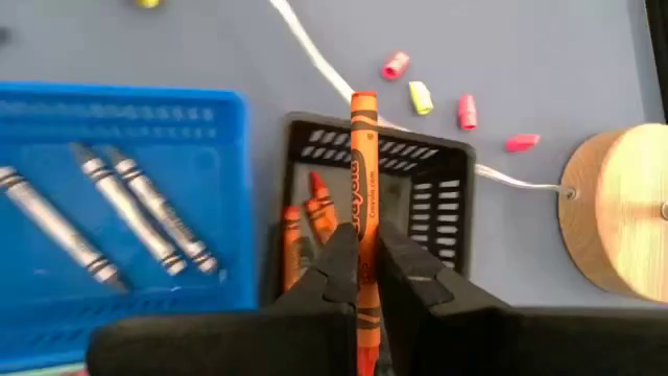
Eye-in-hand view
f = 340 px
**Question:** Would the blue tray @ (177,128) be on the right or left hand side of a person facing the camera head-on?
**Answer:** Right

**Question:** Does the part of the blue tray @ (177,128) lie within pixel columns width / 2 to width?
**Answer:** No

